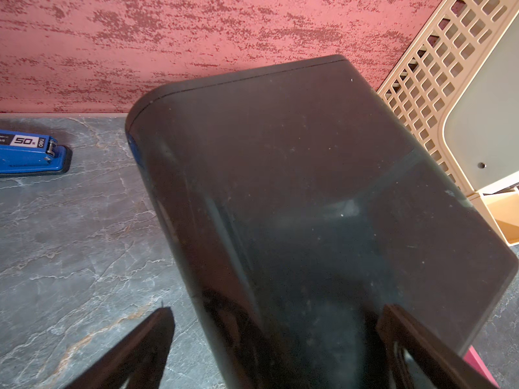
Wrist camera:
In its own frame, the gripper should go toward the blue stapler by 10.5 inches left and 0.7 inches up.
The estimated depth of the blue stapler from the camera is 9.2 inches.
